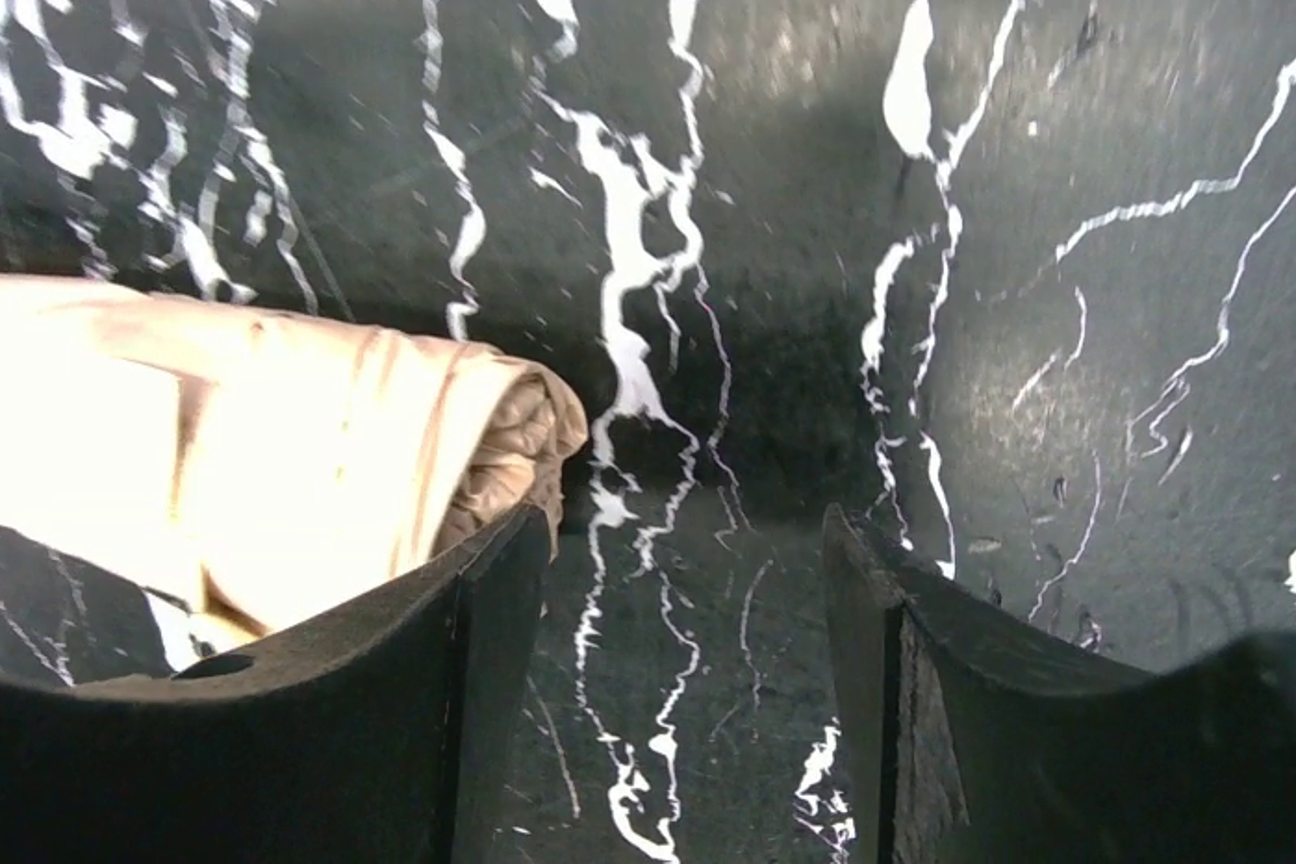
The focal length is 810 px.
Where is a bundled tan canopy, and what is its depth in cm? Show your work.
Location: (253, 455)
Endpoints: (213, 639), (267, 310)
Apparent size = √((267 − 213)² + (639 − 310)²) = 333 px
Physical size ≈ 6.6 cm
Depth = focal length × physical size / apparent size = 810 × 6.6 / 333 = 16.1 cm
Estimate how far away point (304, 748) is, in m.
0.06
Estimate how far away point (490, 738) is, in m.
0.11
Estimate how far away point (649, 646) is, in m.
0.20
